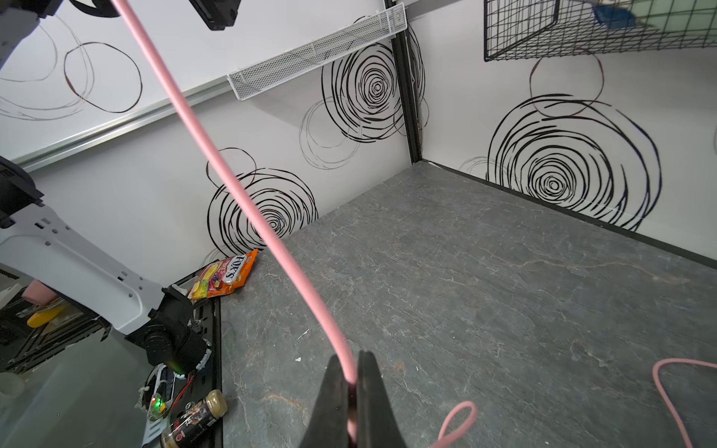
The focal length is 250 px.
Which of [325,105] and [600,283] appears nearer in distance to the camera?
[600,283]

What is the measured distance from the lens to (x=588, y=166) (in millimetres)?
474

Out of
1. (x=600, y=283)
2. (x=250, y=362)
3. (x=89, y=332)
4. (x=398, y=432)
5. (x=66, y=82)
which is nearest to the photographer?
(x=398, y=432)

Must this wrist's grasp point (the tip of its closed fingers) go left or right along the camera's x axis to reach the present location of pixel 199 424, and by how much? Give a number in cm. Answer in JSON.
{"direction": "left", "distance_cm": 21.9}

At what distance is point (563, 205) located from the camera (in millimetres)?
539

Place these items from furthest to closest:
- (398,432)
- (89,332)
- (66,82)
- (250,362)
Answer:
(89,332) → (66,82) → (250,362) → (398,432)

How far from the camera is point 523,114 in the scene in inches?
21.32

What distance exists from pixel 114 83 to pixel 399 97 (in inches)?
28.05

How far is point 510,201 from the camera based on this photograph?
0.57 meters

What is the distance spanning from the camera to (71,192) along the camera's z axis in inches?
21.80

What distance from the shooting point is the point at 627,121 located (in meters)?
0.40

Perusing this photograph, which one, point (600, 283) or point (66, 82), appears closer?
point (600, 283)

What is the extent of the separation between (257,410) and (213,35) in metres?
0.70

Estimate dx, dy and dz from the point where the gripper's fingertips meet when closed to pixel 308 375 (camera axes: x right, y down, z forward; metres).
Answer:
(-0.066, 0.180, 0.309)

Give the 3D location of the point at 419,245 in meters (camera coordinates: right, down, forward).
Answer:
(0.153, 0.047, 0.550)

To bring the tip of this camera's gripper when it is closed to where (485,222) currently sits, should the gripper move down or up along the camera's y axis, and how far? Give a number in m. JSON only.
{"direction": "up", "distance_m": 0.051}

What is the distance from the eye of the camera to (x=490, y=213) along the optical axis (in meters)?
0.56

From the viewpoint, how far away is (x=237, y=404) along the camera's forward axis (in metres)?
0.40

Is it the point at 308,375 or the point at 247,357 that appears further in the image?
the point at 247,357

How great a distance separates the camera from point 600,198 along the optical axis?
47.6cm

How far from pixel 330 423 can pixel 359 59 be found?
0.81m

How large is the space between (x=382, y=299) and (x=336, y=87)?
1.834ft

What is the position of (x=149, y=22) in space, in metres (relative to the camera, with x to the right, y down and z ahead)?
(-0.405, -0.380, 0.506)

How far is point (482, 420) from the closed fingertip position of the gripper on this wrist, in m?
0.31

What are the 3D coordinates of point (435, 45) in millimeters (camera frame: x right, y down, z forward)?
(227, -443, 667)

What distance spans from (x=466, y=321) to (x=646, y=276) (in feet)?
0.85

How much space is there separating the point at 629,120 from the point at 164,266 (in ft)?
3.42
